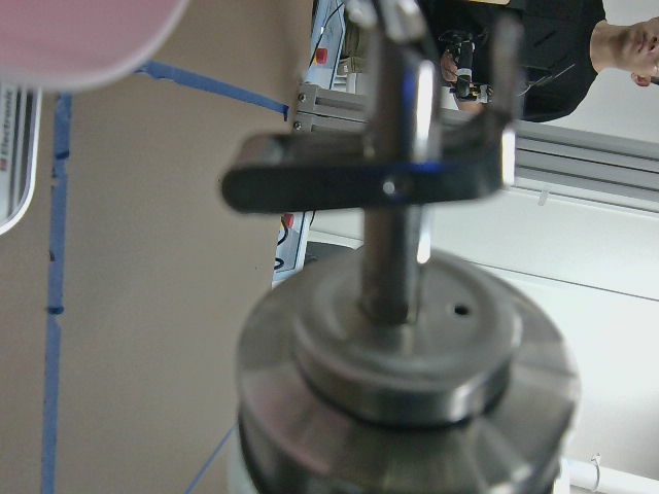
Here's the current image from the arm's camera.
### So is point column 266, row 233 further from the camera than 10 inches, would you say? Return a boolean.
True

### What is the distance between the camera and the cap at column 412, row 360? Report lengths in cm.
10.7 centimetres.

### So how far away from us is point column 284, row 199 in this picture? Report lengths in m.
0.100 metres.

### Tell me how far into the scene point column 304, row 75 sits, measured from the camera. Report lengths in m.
0.581 metres.

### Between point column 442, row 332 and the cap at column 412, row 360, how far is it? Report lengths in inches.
0.5 inches.

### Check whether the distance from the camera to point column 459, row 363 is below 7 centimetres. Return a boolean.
False

